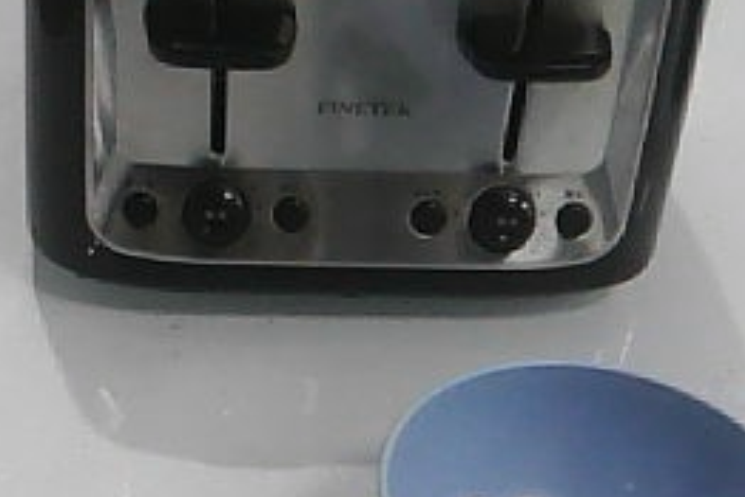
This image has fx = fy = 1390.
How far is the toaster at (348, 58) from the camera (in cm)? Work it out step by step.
Physical size ≈ 25.3 cm
Endpoints: (29, 58), (692, 58)
Size in pixels = 692 - 29 = 663 px
Distance from the camera = focal length × physical size / size in pixels = 1390 × 25.3 / 663 = 53.0 cm
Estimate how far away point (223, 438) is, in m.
0.53
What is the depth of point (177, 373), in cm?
55.5
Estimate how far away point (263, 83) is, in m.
0.53
